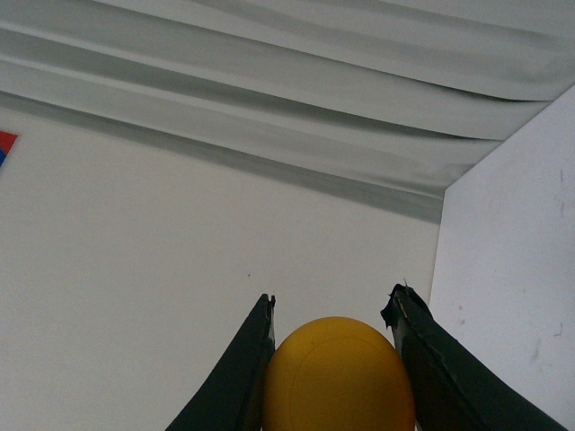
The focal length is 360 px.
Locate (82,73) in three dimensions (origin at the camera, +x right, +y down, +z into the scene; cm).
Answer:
(-37.6, -26.8, 64.7)

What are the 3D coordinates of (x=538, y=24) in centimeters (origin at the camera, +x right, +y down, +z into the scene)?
(27.8, -21.6, 39.3)

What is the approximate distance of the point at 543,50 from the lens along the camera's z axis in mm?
438

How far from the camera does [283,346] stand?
85 millimetres

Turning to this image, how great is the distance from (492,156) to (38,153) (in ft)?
3.31

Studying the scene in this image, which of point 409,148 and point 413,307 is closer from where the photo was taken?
point 413,307

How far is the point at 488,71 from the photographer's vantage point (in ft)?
1.57

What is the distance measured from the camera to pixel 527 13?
383 millimetres

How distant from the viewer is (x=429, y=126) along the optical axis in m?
0.61

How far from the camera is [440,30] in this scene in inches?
16.70

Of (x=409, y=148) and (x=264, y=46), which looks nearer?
(x=264, y=46)

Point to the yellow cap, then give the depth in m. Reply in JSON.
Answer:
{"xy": [337, 378], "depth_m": 0.080}

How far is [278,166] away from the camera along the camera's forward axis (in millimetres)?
869

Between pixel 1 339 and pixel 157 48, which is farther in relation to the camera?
pixel 1 339

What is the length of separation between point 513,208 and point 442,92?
0.22 m

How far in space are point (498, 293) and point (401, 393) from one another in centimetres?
58.1

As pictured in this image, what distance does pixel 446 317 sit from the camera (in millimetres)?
711

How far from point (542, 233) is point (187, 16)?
22.39 inches
